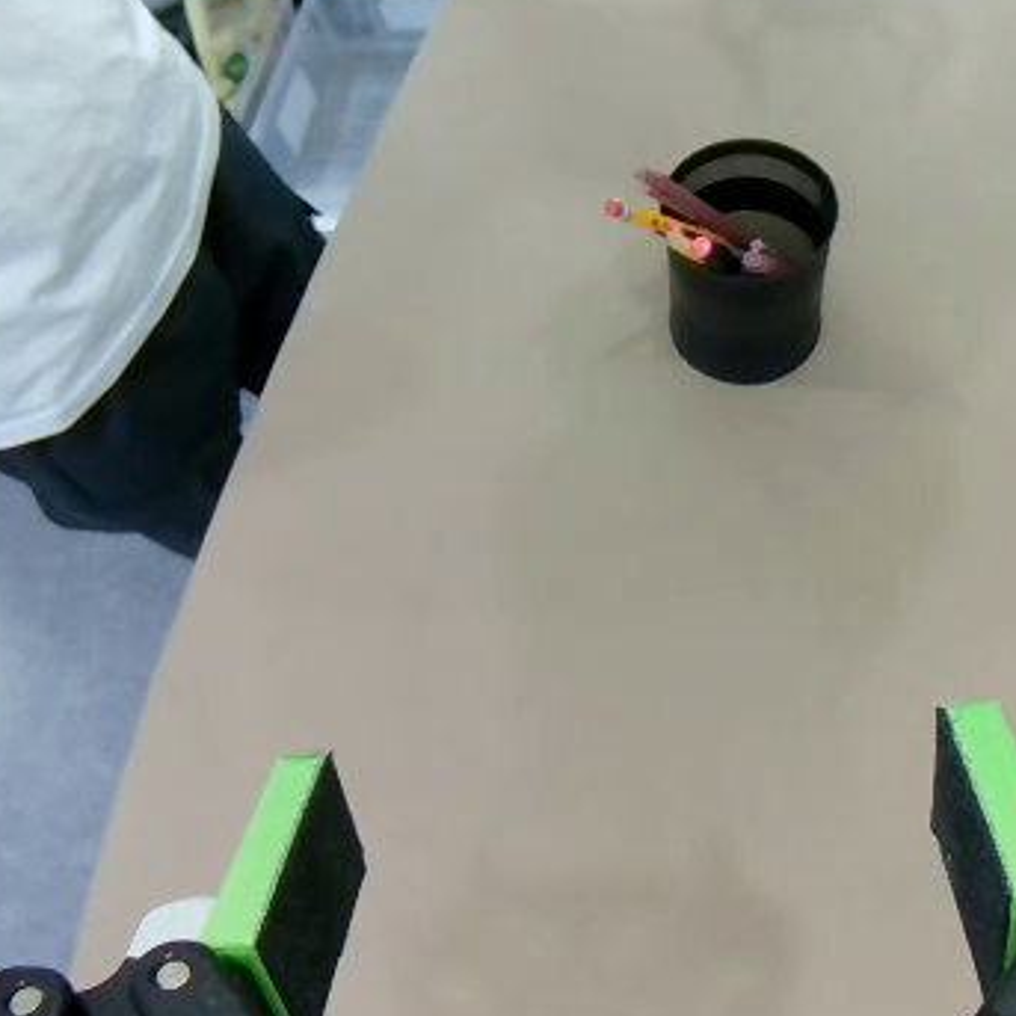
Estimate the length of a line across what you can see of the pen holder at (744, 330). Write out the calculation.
Physical size ≈ 12.3 cm
Opposite edges: (753, 140), (753, 383)
Apparent size = 383 - 140 = 243 px
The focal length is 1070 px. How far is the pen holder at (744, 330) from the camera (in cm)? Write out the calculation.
Distance = focal length × physical size / apparent size = 1070 × 12.3 / 243 = 54.2 cm
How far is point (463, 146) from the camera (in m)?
0.639
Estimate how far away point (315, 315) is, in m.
0.597
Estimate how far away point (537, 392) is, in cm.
56.5
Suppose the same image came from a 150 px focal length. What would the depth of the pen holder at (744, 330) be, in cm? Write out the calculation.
Distance = focal length × physical size / apparent size = 150 × 12.3 / 243 = 7.6 cm
